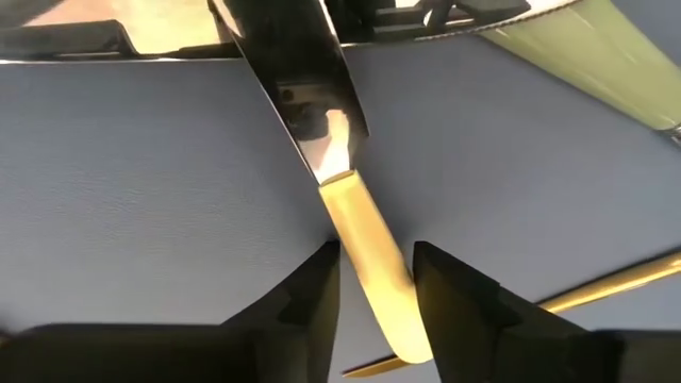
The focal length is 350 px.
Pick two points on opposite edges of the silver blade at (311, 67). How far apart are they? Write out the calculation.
Actual size ≈ 1.7 cm
Edges: (267, 93), (340, 50)
Apparent size = √((340 − 267)² + (93 − 50)²) = 85 px
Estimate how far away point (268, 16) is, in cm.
6.3
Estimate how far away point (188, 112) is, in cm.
7.6
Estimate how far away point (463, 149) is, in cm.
9.7
